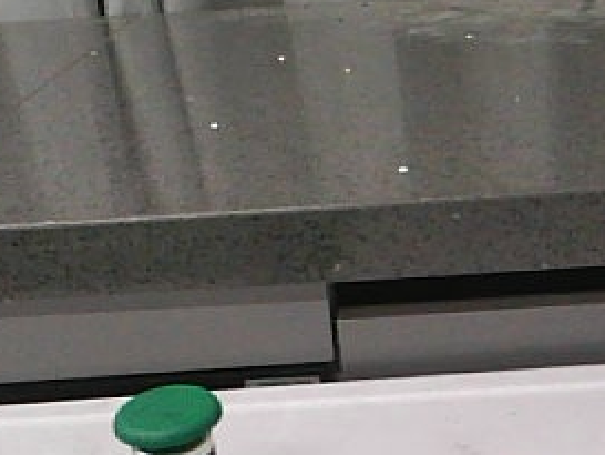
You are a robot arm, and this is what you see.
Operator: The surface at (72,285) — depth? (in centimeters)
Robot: 54.1
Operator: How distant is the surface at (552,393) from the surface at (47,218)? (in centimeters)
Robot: 26.0
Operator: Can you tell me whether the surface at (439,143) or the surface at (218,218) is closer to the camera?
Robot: surface at (218,218)
